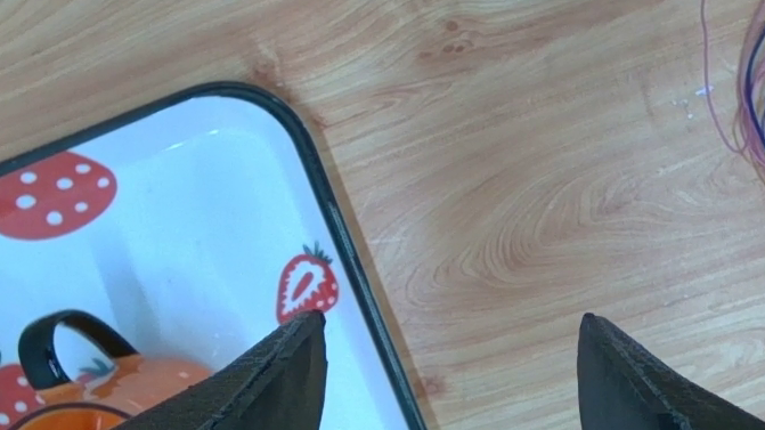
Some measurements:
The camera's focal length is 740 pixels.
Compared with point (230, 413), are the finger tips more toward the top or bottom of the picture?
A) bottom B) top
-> B
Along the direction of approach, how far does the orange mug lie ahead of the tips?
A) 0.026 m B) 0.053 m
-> B
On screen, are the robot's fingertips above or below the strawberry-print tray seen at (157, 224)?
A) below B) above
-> A
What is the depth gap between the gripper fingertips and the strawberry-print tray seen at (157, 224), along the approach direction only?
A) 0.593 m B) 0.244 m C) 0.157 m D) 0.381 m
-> C
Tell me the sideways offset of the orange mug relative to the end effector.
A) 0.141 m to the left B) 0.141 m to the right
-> A
